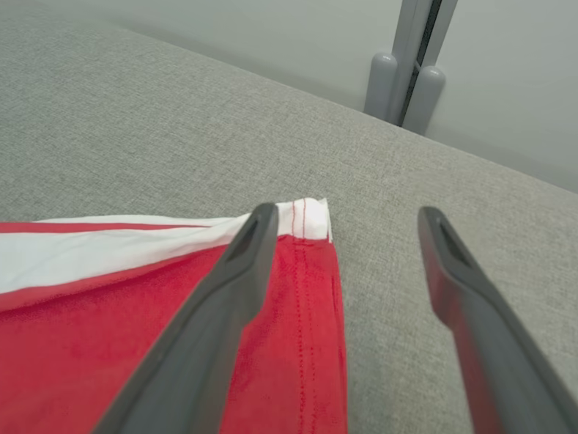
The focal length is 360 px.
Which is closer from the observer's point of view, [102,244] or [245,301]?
[245,301]

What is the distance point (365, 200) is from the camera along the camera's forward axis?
215 mm

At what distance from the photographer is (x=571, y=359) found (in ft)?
0.522

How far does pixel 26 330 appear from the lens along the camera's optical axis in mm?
172

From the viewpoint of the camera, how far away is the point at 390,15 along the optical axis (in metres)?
0.434

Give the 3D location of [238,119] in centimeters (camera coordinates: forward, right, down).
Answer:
(25.9, -3.5, -6.9)

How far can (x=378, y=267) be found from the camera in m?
0.190

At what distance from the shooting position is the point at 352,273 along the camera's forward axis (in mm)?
188

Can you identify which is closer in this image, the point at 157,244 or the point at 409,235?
the point at 157,244

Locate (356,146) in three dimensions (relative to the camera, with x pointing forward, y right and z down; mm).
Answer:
(245, 47, -49)

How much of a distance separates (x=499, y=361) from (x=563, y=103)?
0.491 metres

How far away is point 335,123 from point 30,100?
209 mm

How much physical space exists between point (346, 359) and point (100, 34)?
1.080 feet

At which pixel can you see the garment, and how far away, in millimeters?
(68, 331), 171 millimeters

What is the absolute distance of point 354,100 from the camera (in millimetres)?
572

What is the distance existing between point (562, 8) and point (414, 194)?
0.314 meters

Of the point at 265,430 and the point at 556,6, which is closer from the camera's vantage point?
the point at 265,430

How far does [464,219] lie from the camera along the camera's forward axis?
0.207m
